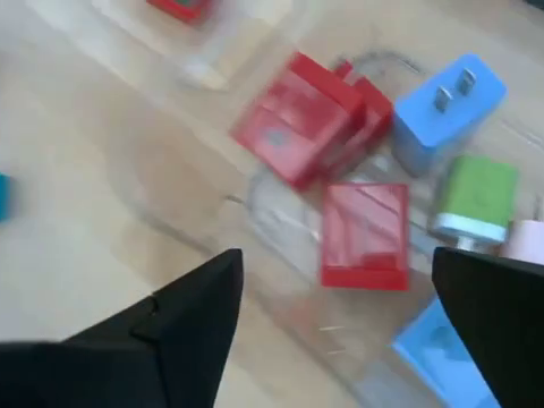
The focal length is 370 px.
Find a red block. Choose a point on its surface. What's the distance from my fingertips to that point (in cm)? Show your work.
Where the fingertips would meet: pixel (344, 264), depth ≈ 10.9 cm
Red block: pixel (366, 224), depth ≈ 18.8 cm
Ahead = object depth - fingertip depth = 18.8 - 10.9 = 7.9 cm
Right of the fingertips ≈ 1.9 cm
Down from the fingertips ≈ -0.7 cm
Total distance = √(ahead² + right² + down²) = √(7.9² + 1.9² + (-0.7)²) = 8.2 cm
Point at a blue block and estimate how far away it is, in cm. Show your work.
Pixel: (428, 128)
Opposite edges: (419, 88), (463, 136)
Apparent size = √((463 - 419)² + (136 - 88)²) = 65 px
Physical size ≈ 3.0 cm
Distance from the camera = focal length · physical size / apparent size = 370 · 3.0 / 65 = 17.1 cm
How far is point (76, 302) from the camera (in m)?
0.24
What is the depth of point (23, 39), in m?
0.29
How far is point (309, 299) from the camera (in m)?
0.22
